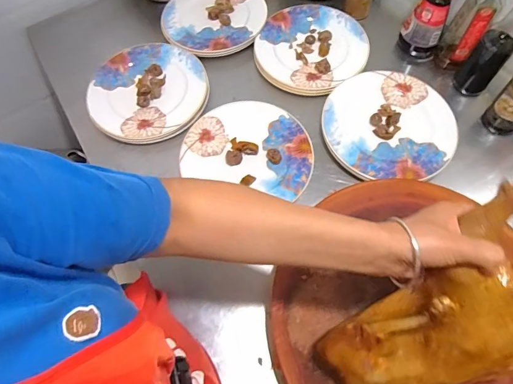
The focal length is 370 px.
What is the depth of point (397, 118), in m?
0.724
